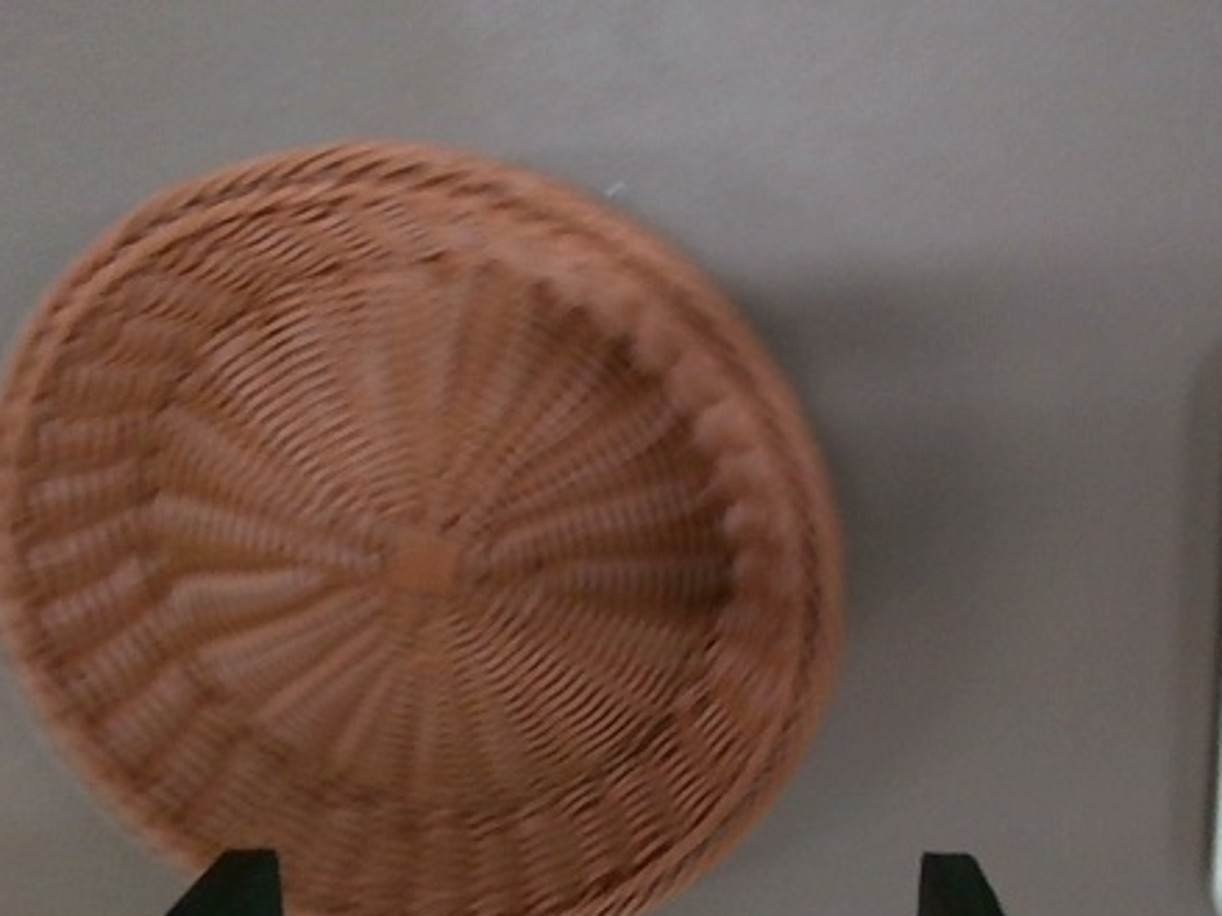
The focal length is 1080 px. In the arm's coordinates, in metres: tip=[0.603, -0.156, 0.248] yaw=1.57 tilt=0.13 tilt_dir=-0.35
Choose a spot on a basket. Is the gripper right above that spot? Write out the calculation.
Basket: at (413, 563)
Spot straight below the gripper: (681, 481)
Offset right in the image ~ -0.102 m
Offset up in the image ~ -0.033 m
Image right, in the arm's axes = (cos(yaw), sin(yaw)) = (cos(1.57), sin(1.57)) = (0.001, 1.000)
Image up, in the arm's axes = (-sin(yaw), cos(yaw)) = (-1.000, 0.001)
Move = offset right * image right + offset up * image up = -0.102 * (0.001, 1.000) + (-0.033) * (-1.000, 0.001) = (0.033, -0.102) m
Target = tip + move = (0.603, -0.156) + (0.033, -0.102) = (0.636, -0.258) m
Distance to move = sqrt(0.033**2 + (-0.102)**2) = 0.107 m
Lined up (within 0.02 m)? 0.107 >= 0.02, so no
